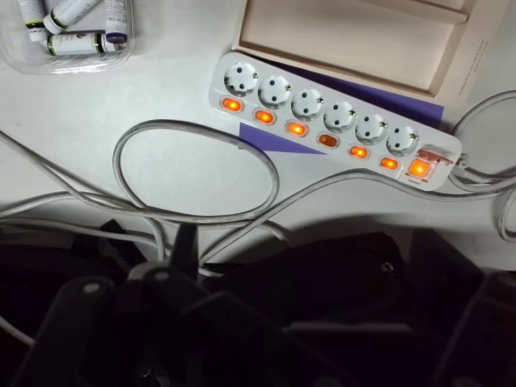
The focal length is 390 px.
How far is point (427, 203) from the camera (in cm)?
55.1
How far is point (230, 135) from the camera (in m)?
0.52
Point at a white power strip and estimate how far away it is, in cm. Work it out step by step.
Position in the image: (365, 136)
Endpoints: (213, 80), (449, 172)
Size in the image = √((449 - 213)² + (172 - 80)²) = 253 px
Actual size ≈ 31.2 cm
Depth = focal length · actual size / size in the image = 390 · 31.2 / 253 = 48.1 cm
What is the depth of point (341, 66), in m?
0.48
